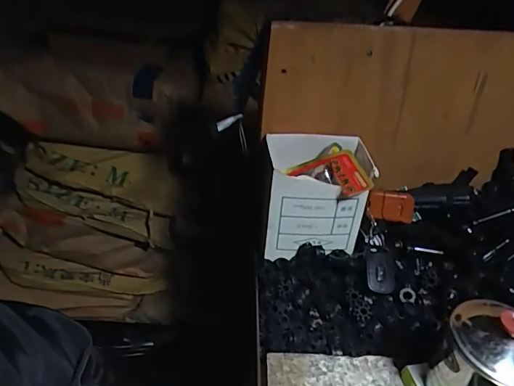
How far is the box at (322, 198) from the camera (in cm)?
52.2
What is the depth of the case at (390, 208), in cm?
52.9
